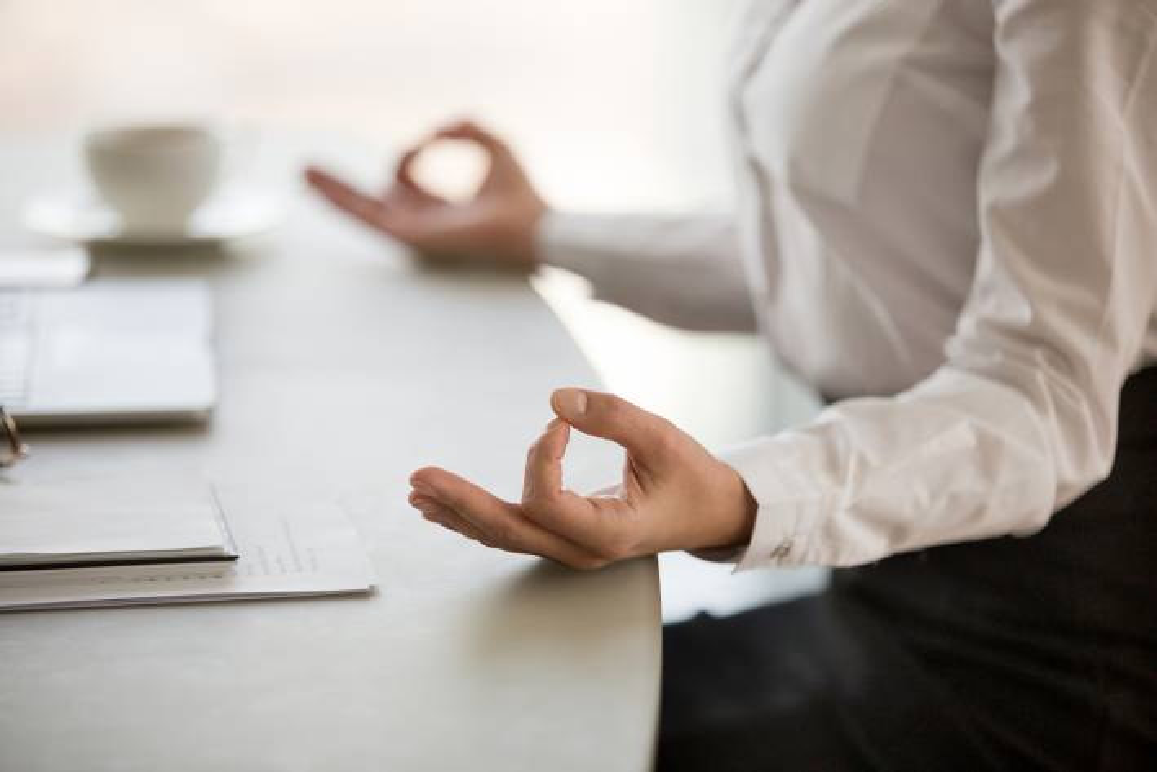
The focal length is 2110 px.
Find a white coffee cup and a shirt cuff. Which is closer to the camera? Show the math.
White coffee cup: pixel (154, 172), depth ~ 131.5 cm
Shirt cuff: pixel (777, 508), depth ~ 100.8 cm
Depths: 100.8 < 131.5
Closer to the camera: shirt cuff
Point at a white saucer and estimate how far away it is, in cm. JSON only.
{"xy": [110, 229], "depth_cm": 134.0}
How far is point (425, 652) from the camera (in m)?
0.916
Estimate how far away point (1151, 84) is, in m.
1.008
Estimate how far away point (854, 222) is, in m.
1.147
